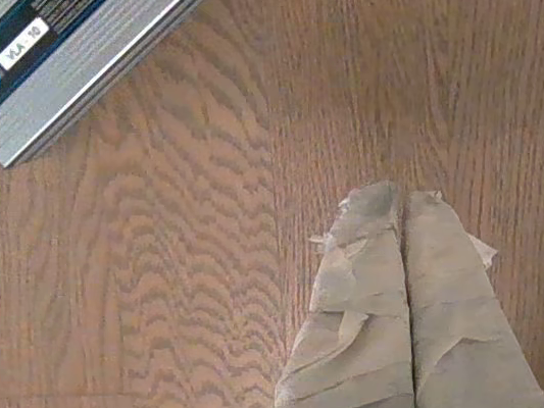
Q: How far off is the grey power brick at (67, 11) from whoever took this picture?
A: Approximately 45.5 cm.
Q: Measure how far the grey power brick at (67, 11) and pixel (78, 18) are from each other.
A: Approximately 0.8 cm.
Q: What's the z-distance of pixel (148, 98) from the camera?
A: Approximately 51.5 cm.
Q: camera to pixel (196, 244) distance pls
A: Approximately 53.7 cm.
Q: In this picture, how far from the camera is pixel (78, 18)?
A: Approximately 45.6 cm.
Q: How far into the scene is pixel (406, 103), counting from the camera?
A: Approximately 49.2 cm.
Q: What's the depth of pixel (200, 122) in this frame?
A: Approximately 51.5 cm.
